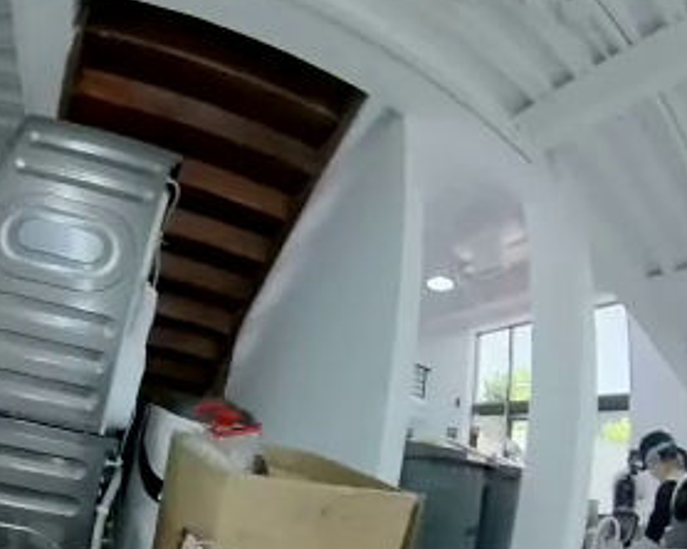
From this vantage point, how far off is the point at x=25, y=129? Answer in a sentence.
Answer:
From the lens, the point at x=25, y=129 is about 2.8 ft away.
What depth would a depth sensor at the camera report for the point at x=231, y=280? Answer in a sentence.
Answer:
Looking through the camera, the point at x=231, y=280 is about 7.3 ft away.
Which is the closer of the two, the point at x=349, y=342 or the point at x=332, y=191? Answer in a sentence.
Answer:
Between the point at x=349, y=342 and the point at x=332, y=191, the one closer to the camera is the point at x=349, y=342.
